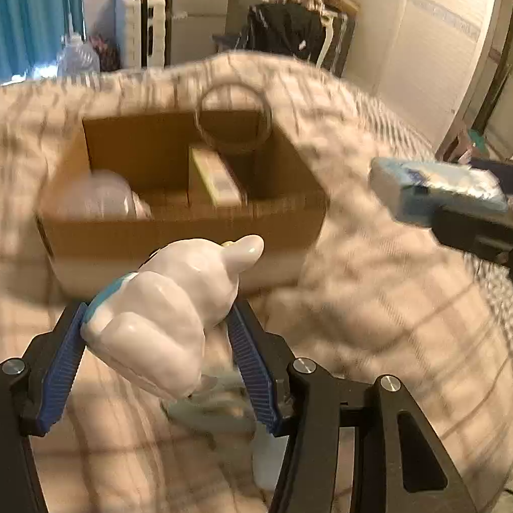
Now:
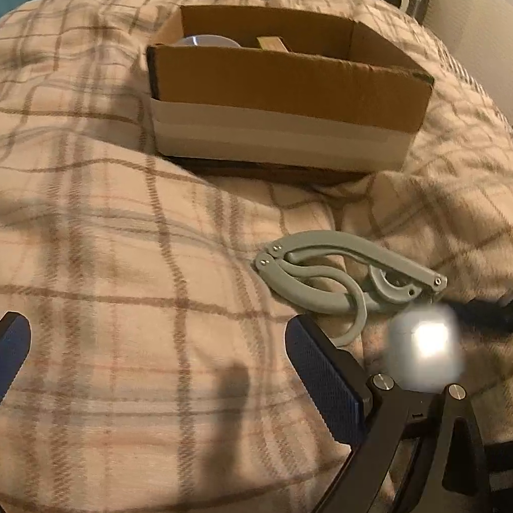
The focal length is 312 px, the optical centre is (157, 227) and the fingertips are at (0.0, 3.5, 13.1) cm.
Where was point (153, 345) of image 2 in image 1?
[64, 484]
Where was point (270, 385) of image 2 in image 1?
[170, 493]
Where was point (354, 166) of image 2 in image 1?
[250, 285]
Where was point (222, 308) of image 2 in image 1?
[120, 449]
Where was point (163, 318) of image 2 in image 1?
[70, 465]
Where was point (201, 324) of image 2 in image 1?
[103, 464]
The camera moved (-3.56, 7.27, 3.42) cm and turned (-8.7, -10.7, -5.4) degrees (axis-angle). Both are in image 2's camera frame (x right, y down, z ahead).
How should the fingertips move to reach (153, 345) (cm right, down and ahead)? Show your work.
In image 1: (64, 484)
Lens distortion: too large to triangulate
Depth by eye ≈ 12.2 cm
Right of the camera ≈ -0.2 cm
Down from the camera ≈ 4.8 cm
From the fingertips = (right, down, depth) − fingertips = (-0.2, 4.8, 12.2) − (0.0, 3.5, 13.1) = (-0.2, 1.3, -0.9) cm
Between the fingers? maybe
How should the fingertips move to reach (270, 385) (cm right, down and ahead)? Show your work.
In image 1: (170, 493)
Lens distortion: too large to triangulate
Depth by eye ≈ 13.9 cm
Right of the camera ≈ 5.9 cm
Down from the camera ≈ 8.2 cm
From the fingertips = (right, down, depth) − fingertips = (5.9, 8.2, 13.9) − (0.0, 3.5, 13.1) = (5.9, 4.7, 0.8) cm
Between the fingers? no
